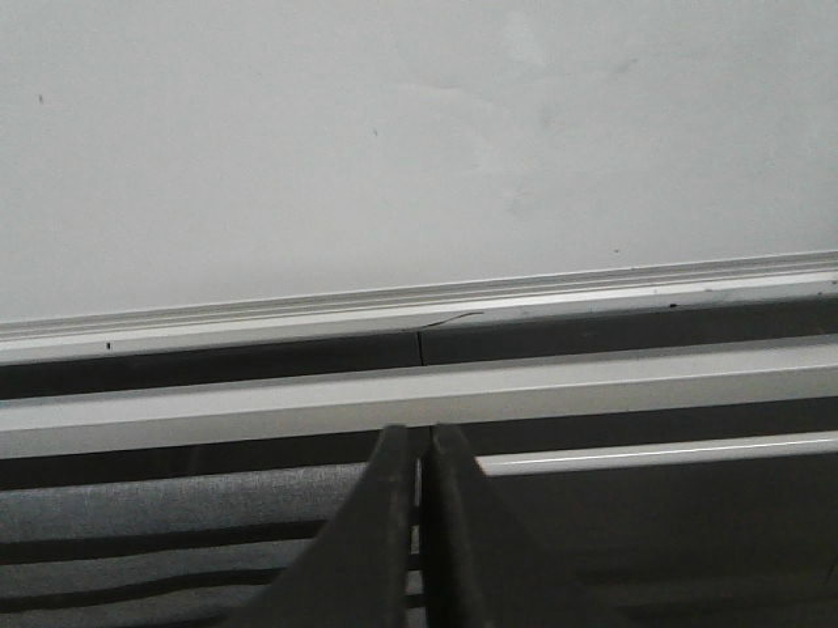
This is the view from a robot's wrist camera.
Q: Are you pointing at the rail at [419, 310] closely enough that the miss is under 0.009 m? Reply YES or NO.
A: NO.
Q: How far ahead of your fingertips is the rail at [419, 310], counting only the way the gripper faces? Use m. A rough figure will do.
A: 0.12 m.
